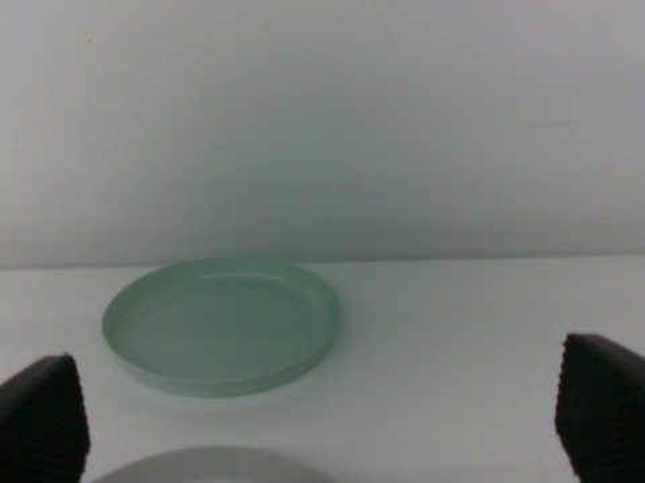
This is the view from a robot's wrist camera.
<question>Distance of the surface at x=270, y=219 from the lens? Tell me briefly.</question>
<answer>I'd say 656 millimeters.</answer>
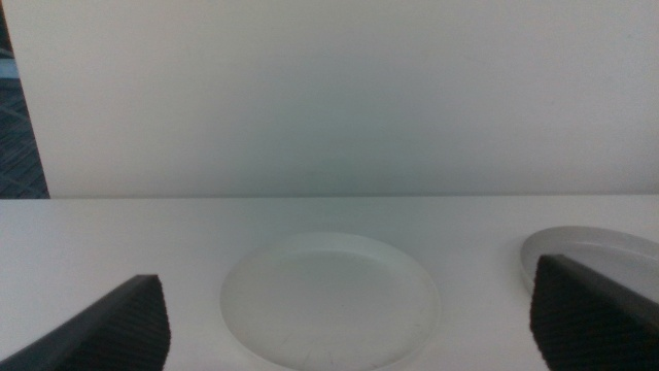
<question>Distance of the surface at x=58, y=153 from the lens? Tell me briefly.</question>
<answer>I'd say 599 millimeters.</answer>
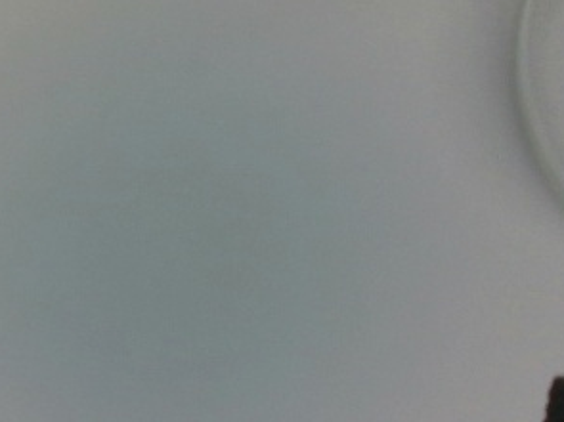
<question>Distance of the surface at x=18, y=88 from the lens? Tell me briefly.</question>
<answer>I'd say 369 millimeters.</answer>
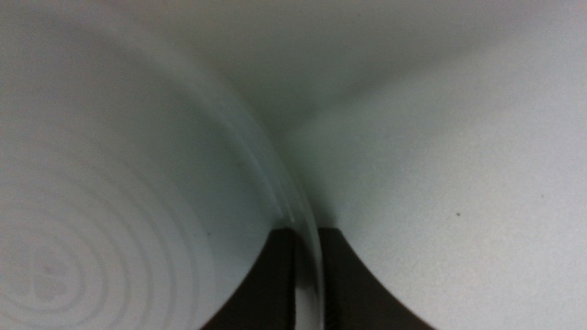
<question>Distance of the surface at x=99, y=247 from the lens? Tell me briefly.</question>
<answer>I'd say 124 millimeters.</answer>
